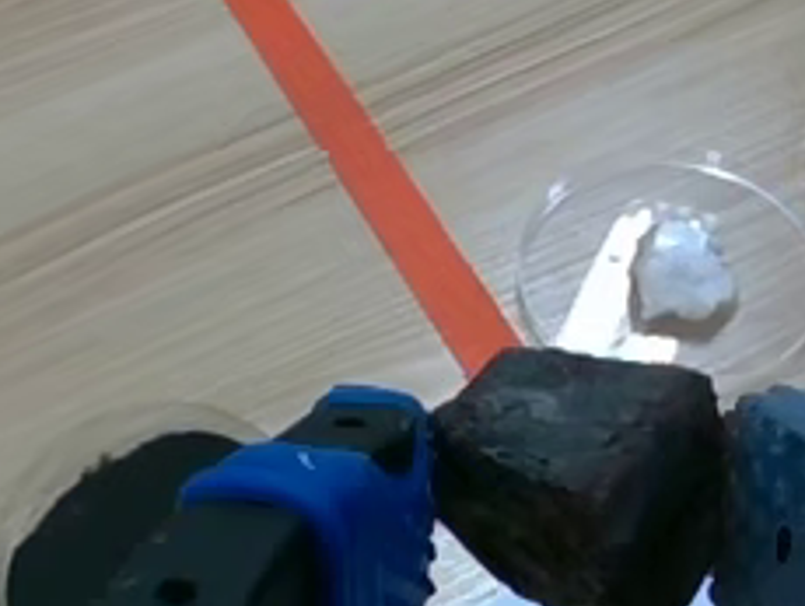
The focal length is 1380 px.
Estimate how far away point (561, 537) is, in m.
0.131
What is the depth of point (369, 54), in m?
0.470
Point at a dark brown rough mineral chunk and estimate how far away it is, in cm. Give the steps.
Pixel: (575, 464)
Endpoints: (435, 497), (722, 497)
Size in the image = 722 - 435 = 287 px
Physical size: about 2.9 cm
Distance = focal length * physical size / size in the image = 1380 * 2.9 / 287 = 13.9 cm
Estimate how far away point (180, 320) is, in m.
0.418
